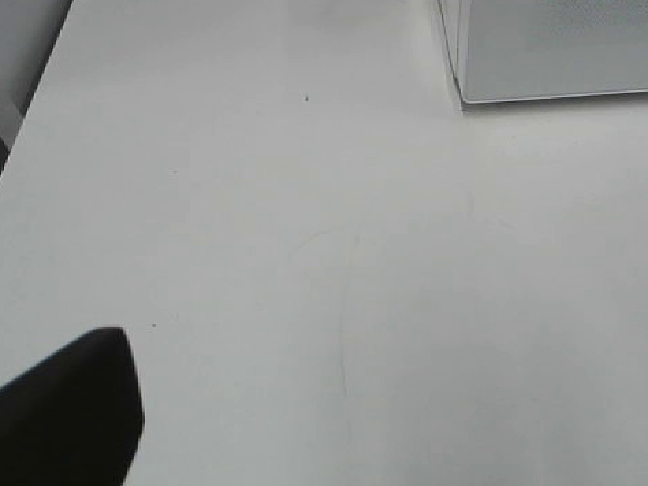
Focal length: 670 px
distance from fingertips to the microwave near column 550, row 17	412 millimeters
